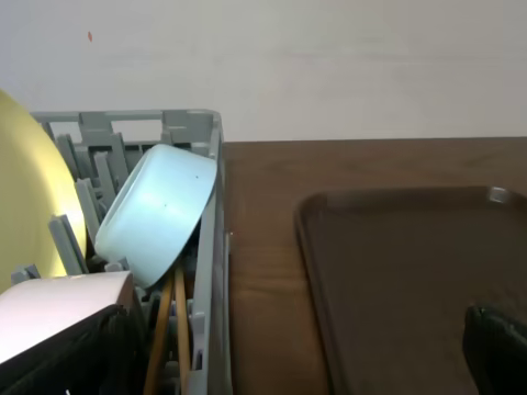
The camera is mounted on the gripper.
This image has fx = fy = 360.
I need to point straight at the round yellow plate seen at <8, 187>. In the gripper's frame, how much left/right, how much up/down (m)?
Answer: Left 0.227m; down 0.043m
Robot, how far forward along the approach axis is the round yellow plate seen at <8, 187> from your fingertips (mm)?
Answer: 184mm
